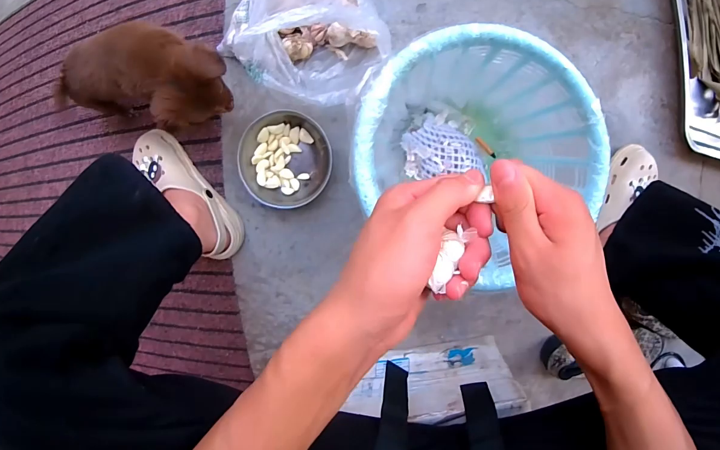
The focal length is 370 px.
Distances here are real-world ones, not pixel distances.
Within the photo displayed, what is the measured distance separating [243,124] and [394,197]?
0.42m

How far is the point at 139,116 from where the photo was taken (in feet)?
1.87

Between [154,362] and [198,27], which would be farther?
[154,362]

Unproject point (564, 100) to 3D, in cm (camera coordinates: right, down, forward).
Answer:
(20.5, -12.5, 31.8)

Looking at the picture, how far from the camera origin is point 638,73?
1.577ft

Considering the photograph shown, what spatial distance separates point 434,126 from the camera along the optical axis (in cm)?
45.4

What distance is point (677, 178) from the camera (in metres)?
0.52

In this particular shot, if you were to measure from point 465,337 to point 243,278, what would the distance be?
1.261 feet

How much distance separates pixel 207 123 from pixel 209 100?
0.524 feet

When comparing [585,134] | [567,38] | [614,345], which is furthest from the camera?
[567,38]

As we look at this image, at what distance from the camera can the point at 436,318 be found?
1.909ft

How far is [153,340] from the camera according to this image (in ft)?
2.11

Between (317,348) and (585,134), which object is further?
(585,134)

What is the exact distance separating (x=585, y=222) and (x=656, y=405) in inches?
5.56

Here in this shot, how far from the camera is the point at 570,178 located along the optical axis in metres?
0.35

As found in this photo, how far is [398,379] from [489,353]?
7.92 inches

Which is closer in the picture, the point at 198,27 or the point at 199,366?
the point at 198,27

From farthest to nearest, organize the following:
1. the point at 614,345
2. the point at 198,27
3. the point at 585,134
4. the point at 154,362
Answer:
the point at 154,362 > the point at 198,27 > the point at 585,134 > the point at 614,345

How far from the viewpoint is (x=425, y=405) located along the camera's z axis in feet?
1.44

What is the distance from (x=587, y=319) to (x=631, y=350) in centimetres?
4.9

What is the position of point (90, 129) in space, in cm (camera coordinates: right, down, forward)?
(-54.7, -18.1, 58.2)

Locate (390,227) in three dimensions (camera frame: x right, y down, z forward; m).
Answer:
(0.016, 0.001, 0.194)

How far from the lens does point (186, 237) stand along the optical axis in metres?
0.45
